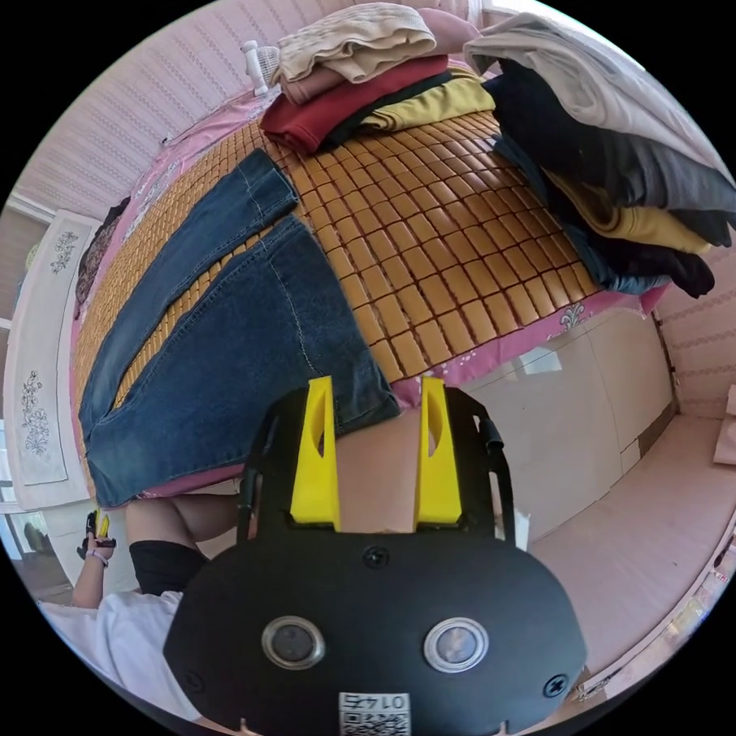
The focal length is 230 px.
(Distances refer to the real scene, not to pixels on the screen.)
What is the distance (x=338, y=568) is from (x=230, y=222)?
40.7 cm

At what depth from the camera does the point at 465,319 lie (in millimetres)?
193

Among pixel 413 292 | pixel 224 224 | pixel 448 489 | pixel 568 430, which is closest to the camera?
pixel 448 489

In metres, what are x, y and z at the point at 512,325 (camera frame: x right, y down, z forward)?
(0.133, -0.041, 0.183)

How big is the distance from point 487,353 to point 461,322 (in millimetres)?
44

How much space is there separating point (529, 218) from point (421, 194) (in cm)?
12.7

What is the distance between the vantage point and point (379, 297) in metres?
0.21

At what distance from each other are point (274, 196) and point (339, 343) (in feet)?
0.80

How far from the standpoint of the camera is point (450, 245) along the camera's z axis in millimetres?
202

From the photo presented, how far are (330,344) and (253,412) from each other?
0.370 ft

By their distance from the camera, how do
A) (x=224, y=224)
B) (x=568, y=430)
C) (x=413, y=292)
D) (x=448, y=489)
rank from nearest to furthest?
(x=448, y=489)
(x=413, y=292)
(x=224, y=224)
(x=568, y=430)

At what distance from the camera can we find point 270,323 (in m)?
0.23

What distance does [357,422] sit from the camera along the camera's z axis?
205 mm

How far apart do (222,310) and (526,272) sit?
1.110 ft

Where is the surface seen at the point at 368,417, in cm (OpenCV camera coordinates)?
(0.0, 4.4, 20.3)

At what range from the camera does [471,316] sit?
19.1cm

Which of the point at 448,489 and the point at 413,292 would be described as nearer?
the point at 448,489

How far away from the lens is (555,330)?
0.661 ft

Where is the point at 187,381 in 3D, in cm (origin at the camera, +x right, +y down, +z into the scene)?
(-24.2, 1.5, 24.9)

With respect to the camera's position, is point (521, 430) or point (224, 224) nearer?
point (224, 224)

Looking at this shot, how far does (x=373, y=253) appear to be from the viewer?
22.1 centimetres

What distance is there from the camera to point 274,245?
0.23 m

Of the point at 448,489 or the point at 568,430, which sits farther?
the point at 568,430
